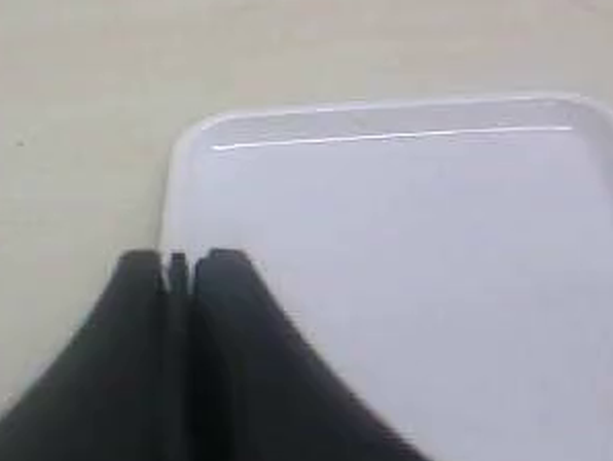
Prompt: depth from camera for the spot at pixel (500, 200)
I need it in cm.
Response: 42.0

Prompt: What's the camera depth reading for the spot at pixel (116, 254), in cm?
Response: 40.9

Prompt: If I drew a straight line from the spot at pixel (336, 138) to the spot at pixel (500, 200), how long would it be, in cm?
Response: 8.0

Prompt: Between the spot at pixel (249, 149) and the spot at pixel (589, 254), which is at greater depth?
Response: spot at pixel (249, 149)

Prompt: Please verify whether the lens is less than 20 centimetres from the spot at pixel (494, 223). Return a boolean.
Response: false

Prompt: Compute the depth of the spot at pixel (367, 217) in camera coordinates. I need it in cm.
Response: 41.7

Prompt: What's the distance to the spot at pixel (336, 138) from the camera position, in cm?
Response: 45.9

